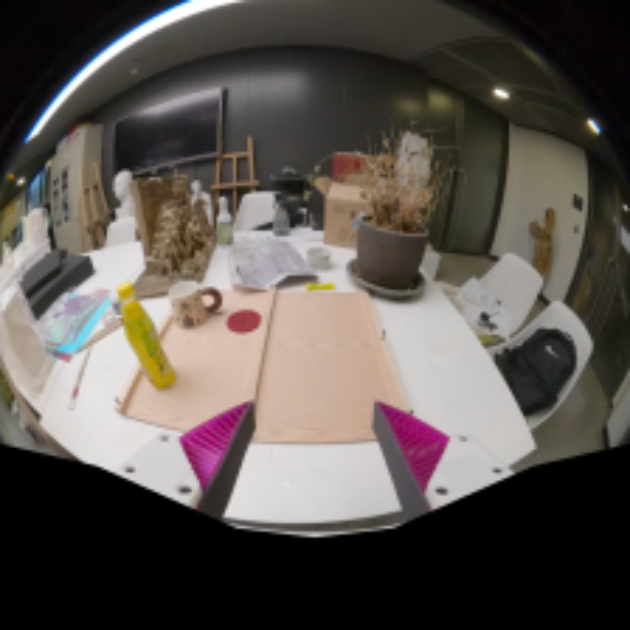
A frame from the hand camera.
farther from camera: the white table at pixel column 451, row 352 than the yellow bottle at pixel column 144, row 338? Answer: yes
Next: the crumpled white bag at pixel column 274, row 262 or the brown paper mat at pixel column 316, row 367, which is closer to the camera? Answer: the brown paper mat
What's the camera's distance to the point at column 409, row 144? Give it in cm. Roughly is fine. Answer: 175 centimeters
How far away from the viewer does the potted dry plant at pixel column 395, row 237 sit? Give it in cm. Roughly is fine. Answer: 63 centimeters
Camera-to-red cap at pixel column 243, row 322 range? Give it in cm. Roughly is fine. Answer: 60 centimeters
